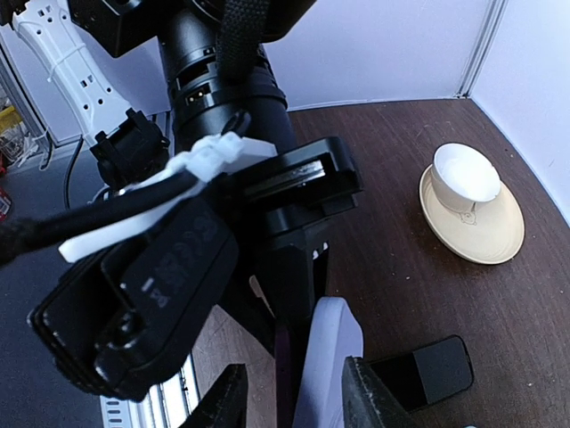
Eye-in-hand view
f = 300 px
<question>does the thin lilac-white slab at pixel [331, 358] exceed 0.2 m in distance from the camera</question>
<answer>No</answer>
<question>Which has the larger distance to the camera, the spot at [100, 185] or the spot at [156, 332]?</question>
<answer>The spot at [100, 185]</answer>
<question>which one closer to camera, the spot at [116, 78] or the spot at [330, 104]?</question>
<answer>The spot at [116, 78]</answer>
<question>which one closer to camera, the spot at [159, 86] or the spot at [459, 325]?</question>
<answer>The spot at [459, 325]</answer>
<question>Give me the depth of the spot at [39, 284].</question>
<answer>Approximately 0.337 m</answer>
